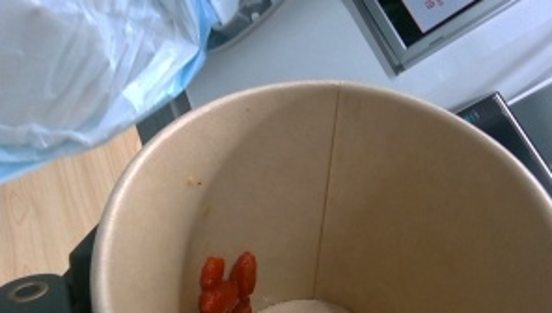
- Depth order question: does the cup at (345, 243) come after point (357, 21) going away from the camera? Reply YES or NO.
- NO.
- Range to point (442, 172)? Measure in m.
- 0.091 meters.
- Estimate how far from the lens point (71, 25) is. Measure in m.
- 0.146 meters.
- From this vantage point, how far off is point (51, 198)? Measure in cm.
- 38.9 centimeters.
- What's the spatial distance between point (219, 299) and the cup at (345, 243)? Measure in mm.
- 44 millimeters.
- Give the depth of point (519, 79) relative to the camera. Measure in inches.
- 65.4 inches.
